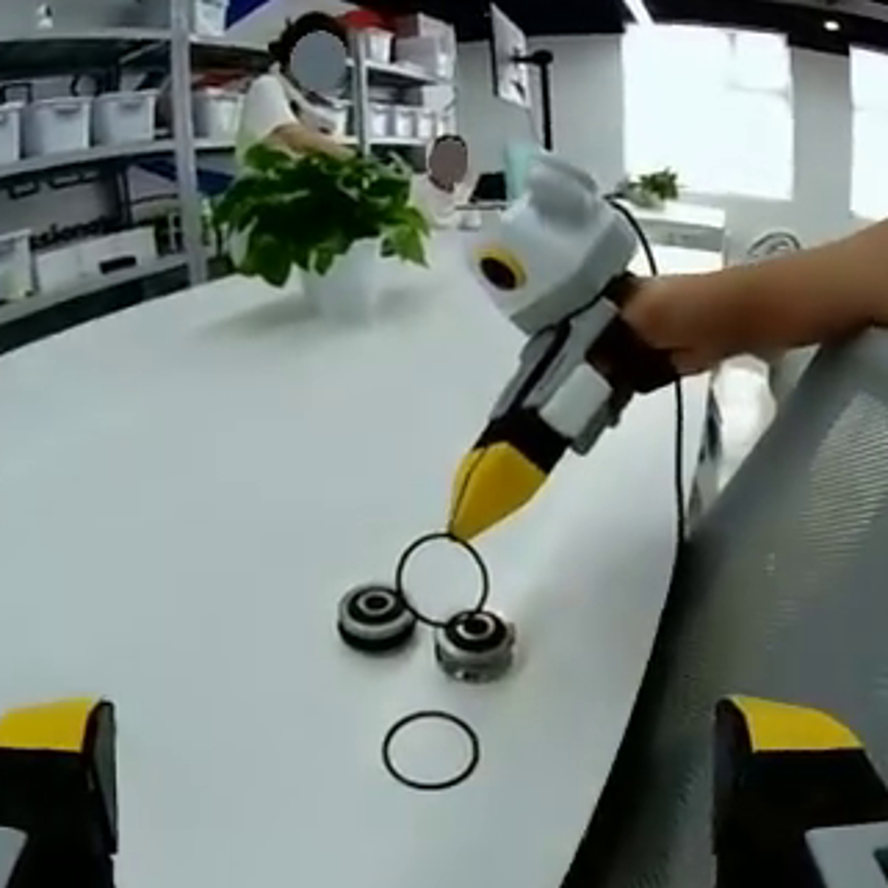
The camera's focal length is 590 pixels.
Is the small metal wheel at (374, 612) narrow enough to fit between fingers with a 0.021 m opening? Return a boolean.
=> False
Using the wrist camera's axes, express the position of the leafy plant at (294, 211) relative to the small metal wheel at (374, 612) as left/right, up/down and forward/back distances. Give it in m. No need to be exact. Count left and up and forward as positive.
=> +0.20, +0.46, +0.56
